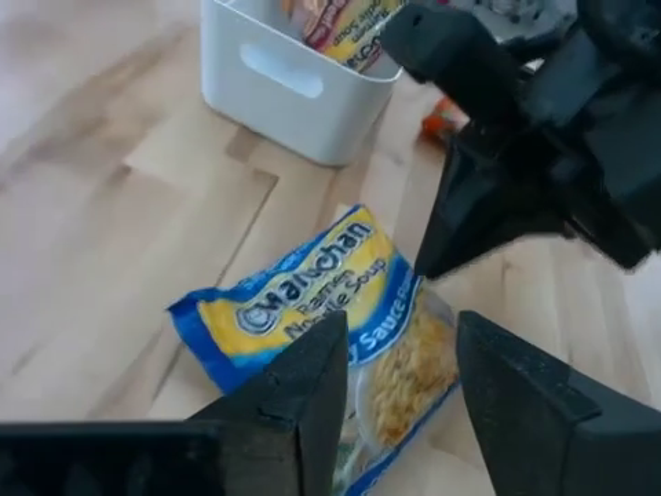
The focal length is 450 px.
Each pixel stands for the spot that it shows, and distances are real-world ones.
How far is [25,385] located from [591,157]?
9.96 inches

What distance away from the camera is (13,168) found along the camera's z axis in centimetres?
25.3

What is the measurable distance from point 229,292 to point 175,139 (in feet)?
0.466

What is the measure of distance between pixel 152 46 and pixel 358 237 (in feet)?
0.808

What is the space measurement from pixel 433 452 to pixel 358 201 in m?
0.171

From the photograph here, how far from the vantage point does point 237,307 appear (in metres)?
0.208

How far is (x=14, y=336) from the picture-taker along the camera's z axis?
7.88 inches

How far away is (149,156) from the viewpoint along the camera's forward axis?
28.8 centimetres

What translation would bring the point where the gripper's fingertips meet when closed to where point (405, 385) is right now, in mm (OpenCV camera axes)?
(17, 43, 95)

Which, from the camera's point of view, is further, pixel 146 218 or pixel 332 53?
pixel 332 53

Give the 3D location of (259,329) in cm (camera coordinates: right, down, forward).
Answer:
(-3.2, 3.7, 20.5)

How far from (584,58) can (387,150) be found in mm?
198

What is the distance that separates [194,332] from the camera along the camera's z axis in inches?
7.70

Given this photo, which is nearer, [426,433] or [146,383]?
[146,383]

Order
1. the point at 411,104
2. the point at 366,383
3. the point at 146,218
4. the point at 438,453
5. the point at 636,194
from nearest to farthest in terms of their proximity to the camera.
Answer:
1. the point at 636,194
2. the point at 366,383
3. the point at 438,453
4. the point at 146,218
5. the point at 411,104

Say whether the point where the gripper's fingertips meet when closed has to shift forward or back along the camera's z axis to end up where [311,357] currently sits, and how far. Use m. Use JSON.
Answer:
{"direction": "back", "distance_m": 0.029}

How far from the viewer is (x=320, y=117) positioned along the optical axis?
0.978ft

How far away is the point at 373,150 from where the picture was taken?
36.3cm

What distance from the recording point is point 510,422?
7.4cm

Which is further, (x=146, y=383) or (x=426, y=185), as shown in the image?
(x=426, y=185)

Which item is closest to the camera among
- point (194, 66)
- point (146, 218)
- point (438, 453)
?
point (438, 453)

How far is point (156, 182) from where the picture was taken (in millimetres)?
276

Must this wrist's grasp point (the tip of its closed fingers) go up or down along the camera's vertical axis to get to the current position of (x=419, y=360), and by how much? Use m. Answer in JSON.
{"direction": "down", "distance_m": 0.034}

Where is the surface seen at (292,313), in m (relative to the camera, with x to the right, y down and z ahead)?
(-0.017, 0.031, 0.213)

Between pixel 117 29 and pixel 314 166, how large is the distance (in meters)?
0.193

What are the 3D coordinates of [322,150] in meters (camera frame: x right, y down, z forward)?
(-0.005, -0.068, 0.317)

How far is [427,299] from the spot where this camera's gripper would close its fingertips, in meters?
0.138
